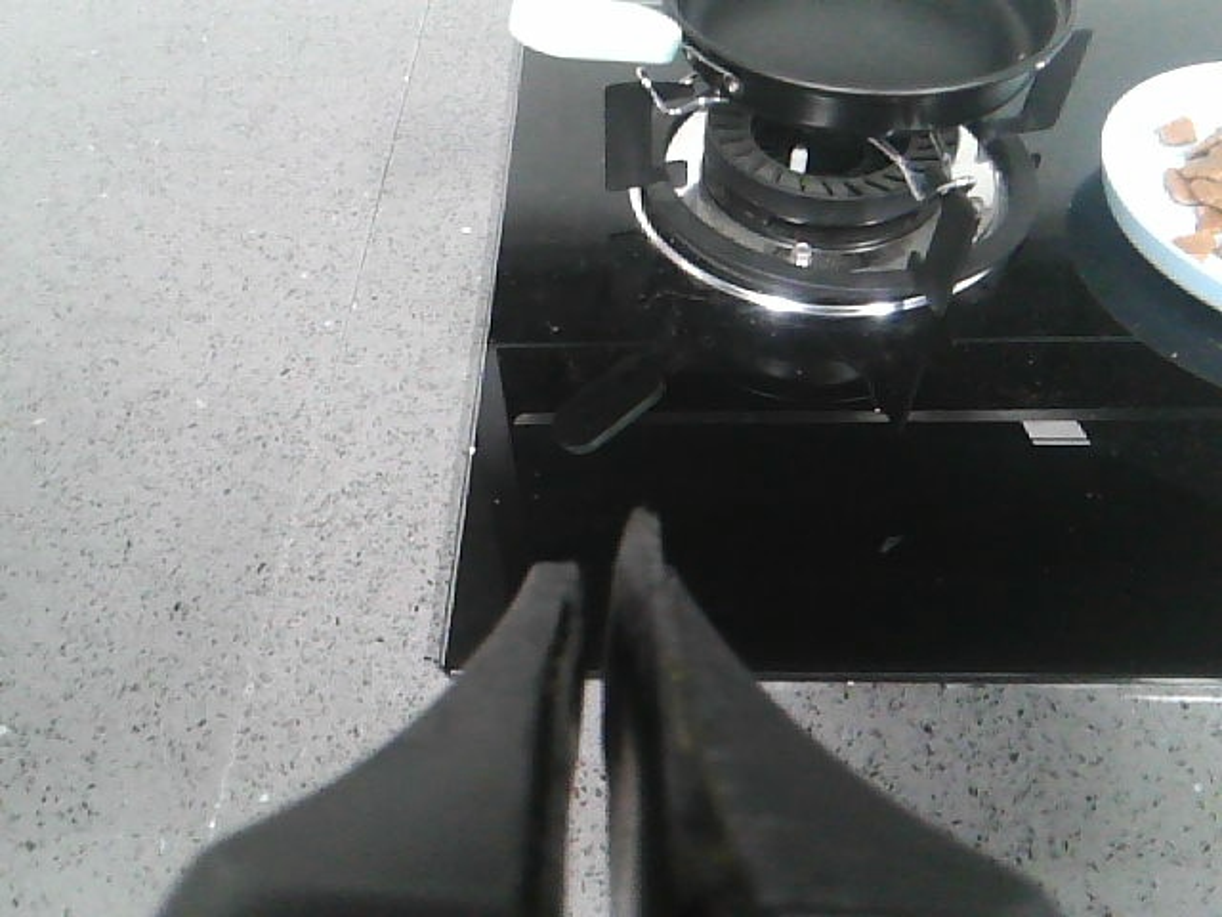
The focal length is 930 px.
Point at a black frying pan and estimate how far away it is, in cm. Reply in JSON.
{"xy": [854, 65], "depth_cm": 38.3}
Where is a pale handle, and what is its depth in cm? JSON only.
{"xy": [646, 39], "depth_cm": 32.6}
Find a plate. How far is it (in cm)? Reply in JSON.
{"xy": [1138, 157], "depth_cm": 42.9}
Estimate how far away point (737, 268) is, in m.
0.388
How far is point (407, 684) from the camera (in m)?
0.294
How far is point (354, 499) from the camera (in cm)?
33.9
